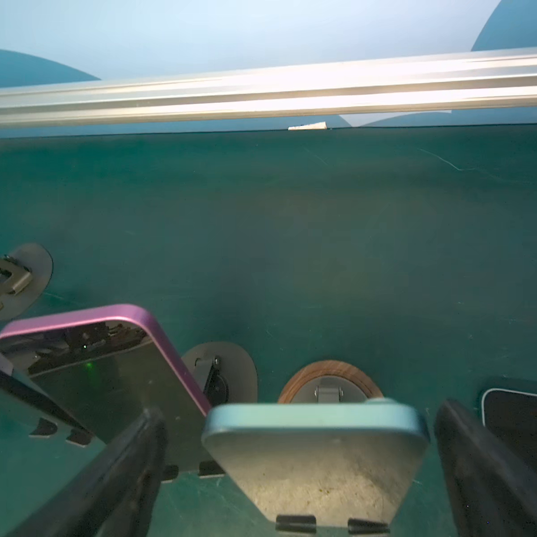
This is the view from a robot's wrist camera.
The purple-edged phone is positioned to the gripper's left.
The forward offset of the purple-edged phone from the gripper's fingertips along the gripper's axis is 3.9 cm.
